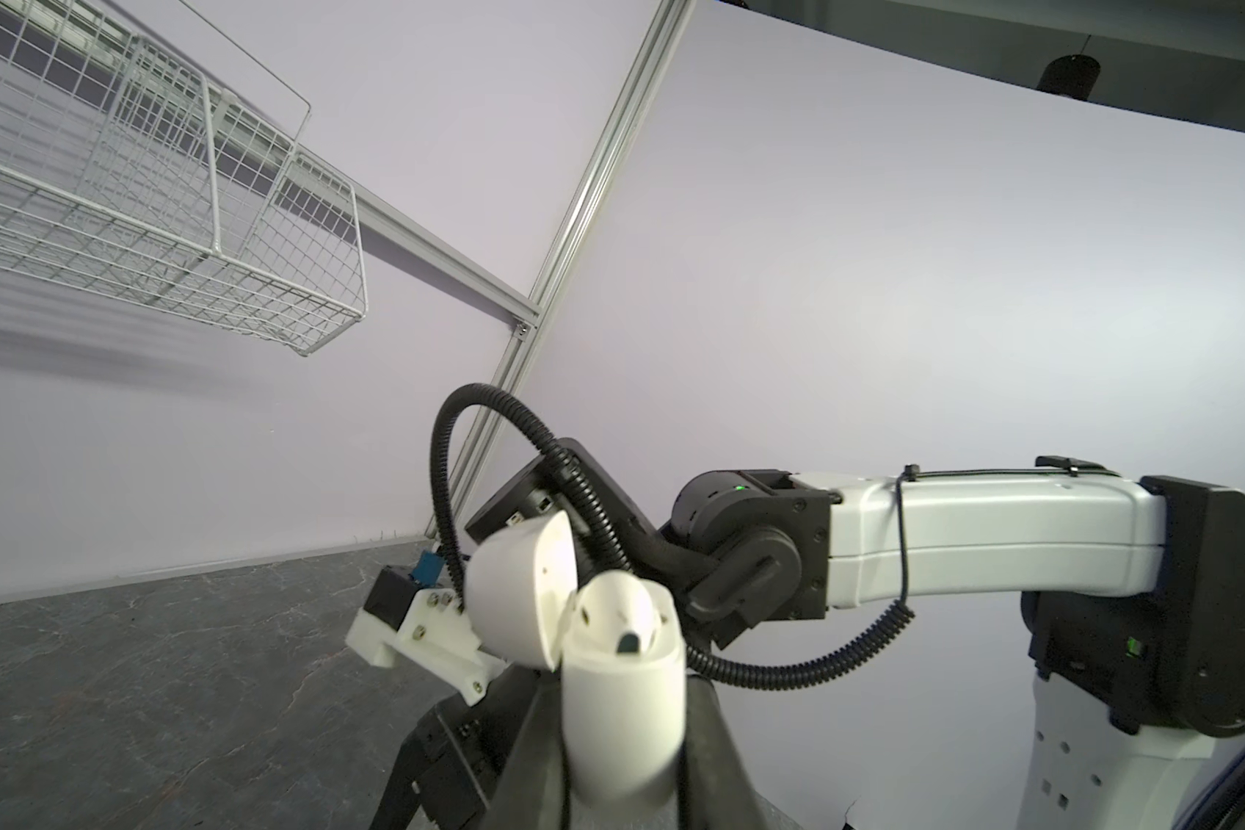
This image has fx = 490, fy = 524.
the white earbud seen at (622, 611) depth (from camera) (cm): 7.8
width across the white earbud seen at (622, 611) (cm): 1.9
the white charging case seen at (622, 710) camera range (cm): 7.2
